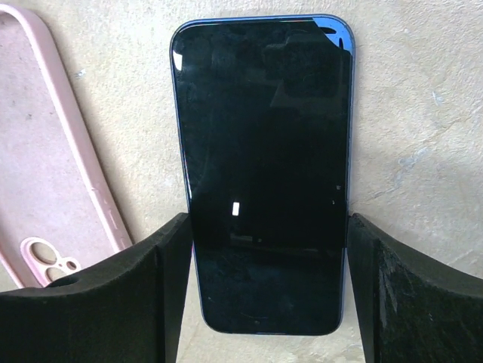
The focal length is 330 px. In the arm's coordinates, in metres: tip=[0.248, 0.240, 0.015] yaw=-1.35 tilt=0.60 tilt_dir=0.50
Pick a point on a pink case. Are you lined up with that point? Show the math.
Pink case: pixel (23, 159)
Where the gripper would land if it went straight down: (271, 220)
Gap right in the picture ≈ -0.133 m
Gap up in the picture ≈ 0.023 m
Picture right, in the arm's axes = (cos(yaw), sin(yaw)) = (cos(-1.35), sin(-1.35)) = (0.219, -0.976)
Picture up, in the arm's axes = (-sin(yaw), cos(yaw)) = (0.976, 0.219)
Move = gap right × picture right + gap up × picture up = -0.133 × (0.219, -0.976) + 0.023 × (0.976, 0.219) = (-0.007, 0.135) m
Target = tip + move = (0.248, 0.240) + (-0.007, 0.135) = (0.241, 0.375) m
Length of the move = √((-0.007)² + 0.135²) = 0.135 m
Lined up (within 0.02 m)? 0.135 ≥ 0.02, so no
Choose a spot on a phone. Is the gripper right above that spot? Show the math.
Phone: pixel (263, 68)
Where the gripper would land if it went straight down: (271, 220)
Gap right in the picture ≈ -0.002 m
Gap up in the picture ≈ 0.065 m
Picture right, in the arm's axes = (cos(yaw), sin(yaw)) = (cos(-1.35), sin(-1.35)) = (0.219, -0.976)
Picture up, in the arm's axes = (-sin(yaw), cos(yaw)) = (0.976, 0.219)
Move = gap right × picture right + gap up × picture up = -0.002 × (0.219, -0.976) + 0.065 × (0.976, 0.219) = (0.063, 0.016) m
Target = tip + move = (0.248, 0.240) + (0.063, 0.016) = (0.311, 0.256) m
Length of the move = √(0.063² + 0.016²) = 0.065 m
Lined up (within 0.02 m)? 0.065 ≥ 0.02, so no
